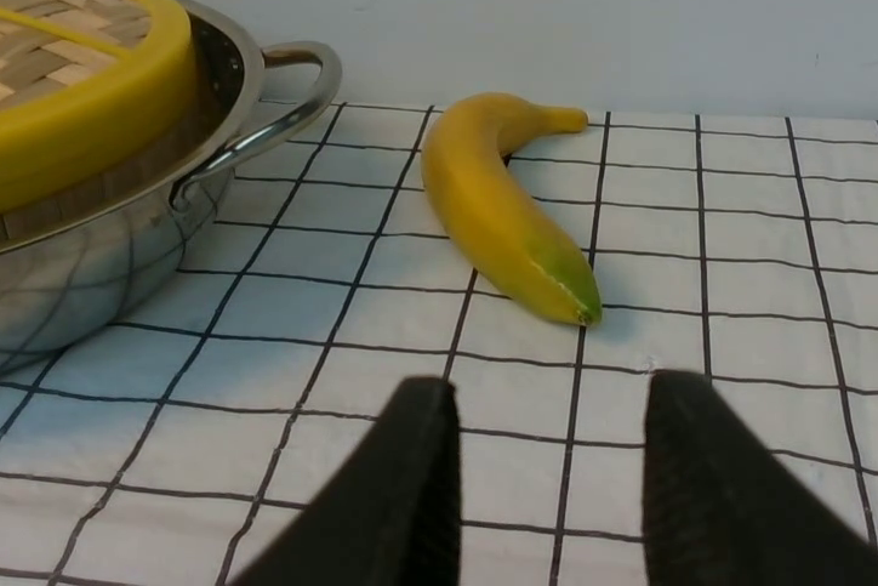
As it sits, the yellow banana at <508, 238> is 3.3 cm tall.
